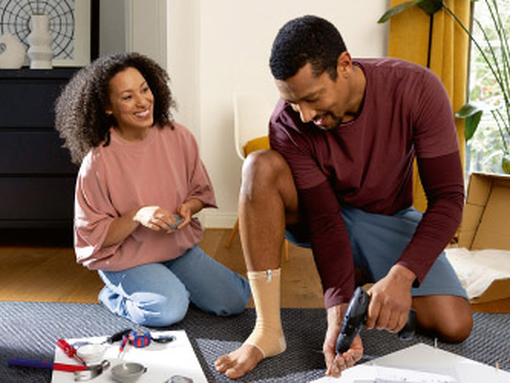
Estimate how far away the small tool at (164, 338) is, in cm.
155.0
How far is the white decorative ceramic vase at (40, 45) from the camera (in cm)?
281.6
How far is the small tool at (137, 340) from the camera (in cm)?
151.1
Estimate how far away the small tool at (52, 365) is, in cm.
141.9
